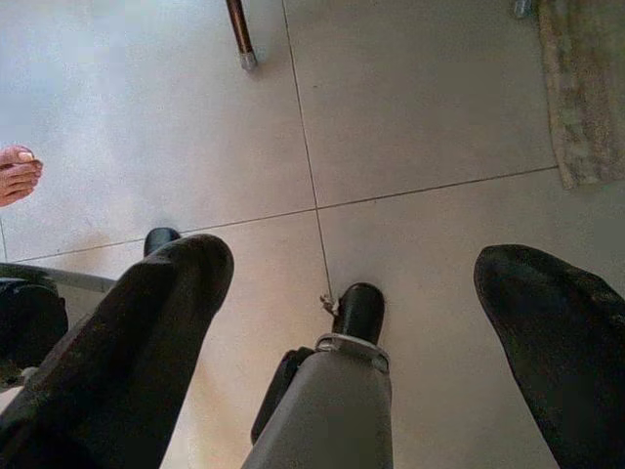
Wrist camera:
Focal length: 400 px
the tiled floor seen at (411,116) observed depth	62.4 cm
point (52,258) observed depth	70.1 cm
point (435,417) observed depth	62.1 cm
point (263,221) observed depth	65.4 cm
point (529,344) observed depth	8.3 cm
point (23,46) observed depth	70.3 cm
